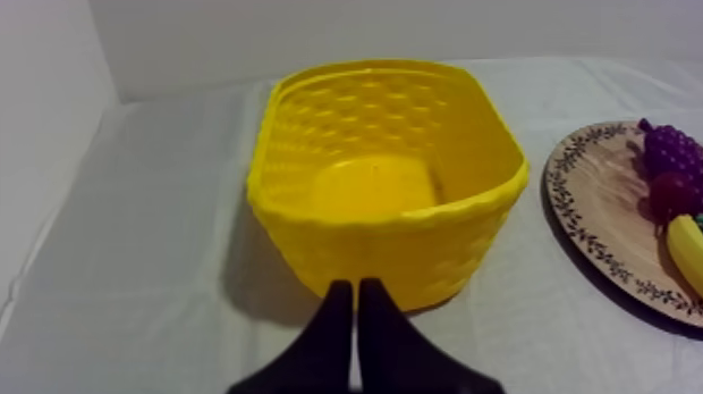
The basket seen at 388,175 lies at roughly 45.9 centimeters from the camera.
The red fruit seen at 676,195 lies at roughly 35.1 centimeters from the camera.
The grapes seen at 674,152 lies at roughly 38.5 centimeters from the camera.
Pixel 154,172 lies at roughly 50.5 centimeters from the camera.
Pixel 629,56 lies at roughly 69.3 centimeters from the camera.
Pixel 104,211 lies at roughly 45.4 centimeters from the camera.
